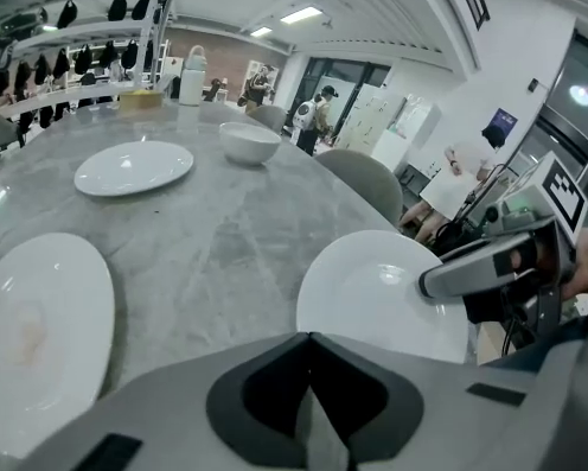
- distance from pixel column 187, row 350 to pixel column 402, row 106 (centimeters)?
- 321.8cm
- Farther one, pixel column 434, row 172 or pixel column 307, row 252?
- Pixel column 434, row 172
- Would pixel column 402, row 106 be more than 490cm from the camera in this shot?
- No
- How far away from the viewer does pixel column 419, row 172 sit (centimeters)?
- 210.6cm
- the camera and pixel column 215, row 314 more than 20cm apart?
- No
